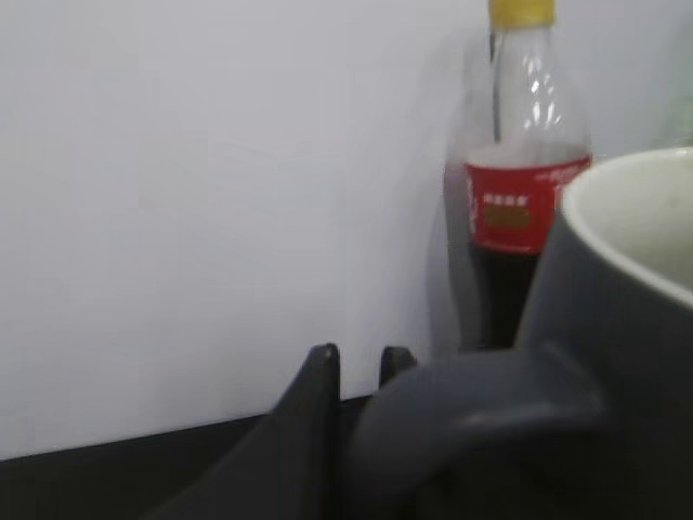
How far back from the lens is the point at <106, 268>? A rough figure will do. 30 centimeters
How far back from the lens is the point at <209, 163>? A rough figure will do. 29 centimeters
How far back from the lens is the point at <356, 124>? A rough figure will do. 29 centimeters
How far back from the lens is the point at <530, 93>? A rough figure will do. 26 centimeters
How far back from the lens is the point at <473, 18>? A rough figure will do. 28 centimeters
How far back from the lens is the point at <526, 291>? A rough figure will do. 27 centimeters
